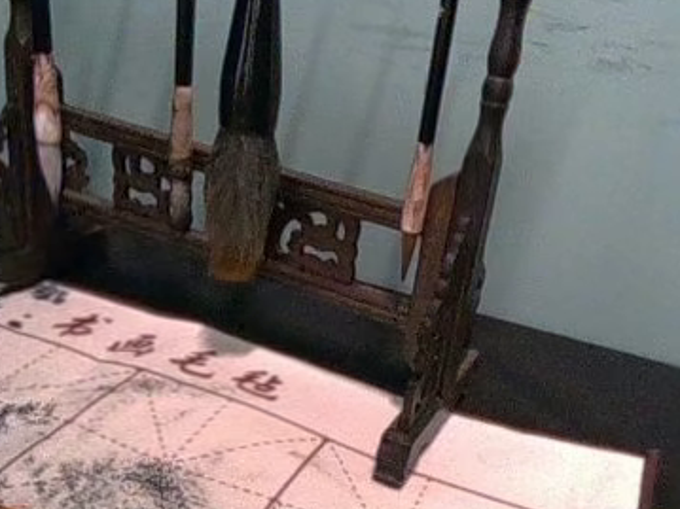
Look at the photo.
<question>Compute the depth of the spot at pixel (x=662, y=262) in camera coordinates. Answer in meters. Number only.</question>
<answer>0.414</answer>
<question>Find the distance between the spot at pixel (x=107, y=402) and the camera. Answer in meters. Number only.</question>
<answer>0.347</answer>
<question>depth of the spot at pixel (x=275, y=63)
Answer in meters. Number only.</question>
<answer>0.321</answer>
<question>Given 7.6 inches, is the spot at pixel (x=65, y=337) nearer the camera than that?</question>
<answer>No.</answer>
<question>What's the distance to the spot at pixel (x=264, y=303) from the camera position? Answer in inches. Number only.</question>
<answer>17.6</answer>
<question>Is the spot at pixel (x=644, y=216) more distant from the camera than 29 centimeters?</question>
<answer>Yes.</answer>
